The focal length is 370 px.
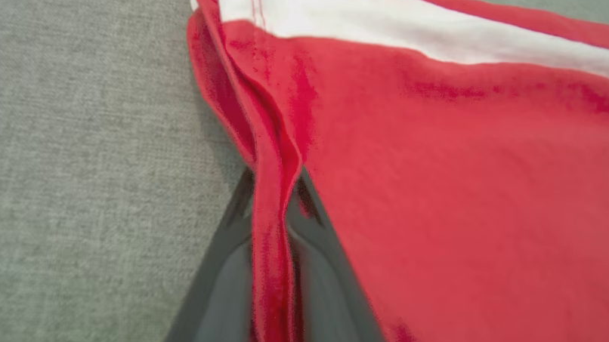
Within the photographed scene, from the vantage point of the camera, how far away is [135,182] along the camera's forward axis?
3.75 inches

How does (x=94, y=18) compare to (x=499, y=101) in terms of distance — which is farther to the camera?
(x=499, y=101)

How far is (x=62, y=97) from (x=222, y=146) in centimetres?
4.9

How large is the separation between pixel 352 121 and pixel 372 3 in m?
0.054

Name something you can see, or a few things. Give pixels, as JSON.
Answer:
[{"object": "red hem", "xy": [275, 254]}]

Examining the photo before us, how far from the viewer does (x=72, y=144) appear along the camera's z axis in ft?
0.308

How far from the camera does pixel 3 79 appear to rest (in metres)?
0.095

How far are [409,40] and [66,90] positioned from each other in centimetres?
12.1

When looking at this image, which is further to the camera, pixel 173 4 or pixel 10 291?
pixel 173 4

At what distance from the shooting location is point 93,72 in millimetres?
105

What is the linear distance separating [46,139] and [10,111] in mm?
14

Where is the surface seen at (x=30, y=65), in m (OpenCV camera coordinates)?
(-0.082, -0.032, 0.099)

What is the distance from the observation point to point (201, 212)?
9.8 cm

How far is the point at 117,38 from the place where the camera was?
0.373 ft

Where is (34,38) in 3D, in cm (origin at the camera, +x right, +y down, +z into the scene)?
(-8.5, -4.2, 10.4)

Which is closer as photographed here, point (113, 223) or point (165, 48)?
point (113, 223)

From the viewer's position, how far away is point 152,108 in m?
0.106

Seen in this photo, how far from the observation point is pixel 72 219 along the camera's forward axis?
86 millimetres
